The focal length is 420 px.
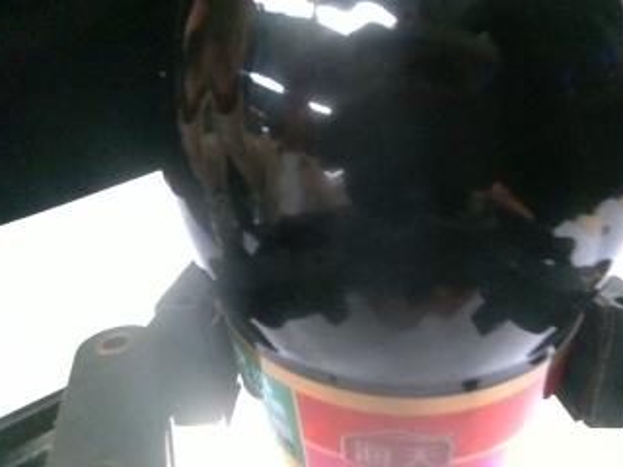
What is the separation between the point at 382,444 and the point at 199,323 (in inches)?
1.55

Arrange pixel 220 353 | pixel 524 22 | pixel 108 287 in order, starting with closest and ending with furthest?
pixel 524 22 < pixel 220 353 < pixel 108 287

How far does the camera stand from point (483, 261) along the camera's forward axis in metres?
0.051

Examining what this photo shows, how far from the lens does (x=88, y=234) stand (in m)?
0.371

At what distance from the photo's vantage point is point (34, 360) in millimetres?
249

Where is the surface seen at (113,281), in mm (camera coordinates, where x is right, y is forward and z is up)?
(-137, 306, -33)

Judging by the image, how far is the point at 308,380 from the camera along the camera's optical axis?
68mm

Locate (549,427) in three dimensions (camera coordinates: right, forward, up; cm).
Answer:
(10.0, 17.0, -8.2)

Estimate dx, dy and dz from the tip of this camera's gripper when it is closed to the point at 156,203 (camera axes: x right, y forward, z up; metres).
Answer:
(-0.161, 0.295, 0.035)

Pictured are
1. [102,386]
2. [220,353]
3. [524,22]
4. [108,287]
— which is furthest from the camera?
[108,287]

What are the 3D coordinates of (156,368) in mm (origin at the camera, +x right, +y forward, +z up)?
(-25, 70, -22)

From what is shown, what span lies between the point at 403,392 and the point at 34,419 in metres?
0.057

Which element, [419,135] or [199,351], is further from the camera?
[199,351]

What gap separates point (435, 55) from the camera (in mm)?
43

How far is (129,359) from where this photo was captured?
2.71 inches

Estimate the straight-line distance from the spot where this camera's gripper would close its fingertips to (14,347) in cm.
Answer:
25.1

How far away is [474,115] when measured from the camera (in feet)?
0.145

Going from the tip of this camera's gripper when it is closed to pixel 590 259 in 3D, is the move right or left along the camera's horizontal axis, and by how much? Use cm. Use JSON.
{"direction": "right", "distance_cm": 2.0}

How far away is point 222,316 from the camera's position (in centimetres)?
8.5

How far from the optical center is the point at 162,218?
0.377 meters

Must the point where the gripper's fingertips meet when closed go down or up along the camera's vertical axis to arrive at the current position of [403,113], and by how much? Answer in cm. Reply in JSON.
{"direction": "up", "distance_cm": 1.9}

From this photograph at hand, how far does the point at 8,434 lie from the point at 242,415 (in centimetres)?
14.4

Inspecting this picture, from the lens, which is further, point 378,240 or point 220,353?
point 220,353

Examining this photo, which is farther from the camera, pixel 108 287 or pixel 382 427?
pixel 108 287

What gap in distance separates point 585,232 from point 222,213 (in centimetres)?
4.7

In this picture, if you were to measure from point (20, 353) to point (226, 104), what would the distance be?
27.2cm

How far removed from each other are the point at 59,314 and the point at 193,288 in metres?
0.240
